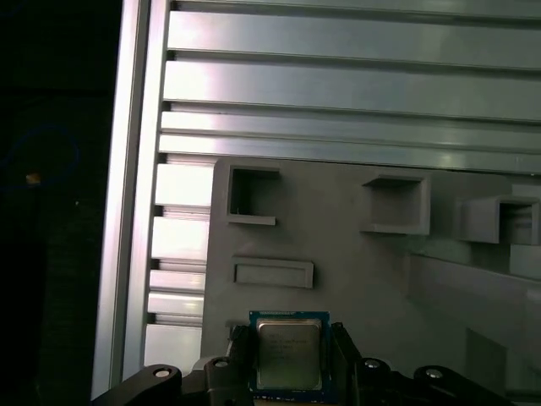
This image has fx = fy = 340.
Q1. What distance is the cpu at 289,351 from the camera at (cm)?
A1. 14.9 cm

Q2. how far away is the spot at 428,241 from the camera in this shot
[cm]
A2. 24.2 cm

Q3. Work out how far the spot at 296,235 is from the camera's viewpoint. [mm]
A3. 243 mm

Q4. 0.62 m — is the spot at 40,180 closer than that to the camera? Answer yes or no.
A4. No

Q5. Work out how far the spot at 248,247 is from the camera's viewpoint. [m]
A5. 0.243 m

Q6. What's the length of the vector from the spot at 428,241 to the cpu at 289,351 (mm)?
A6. 147 mm

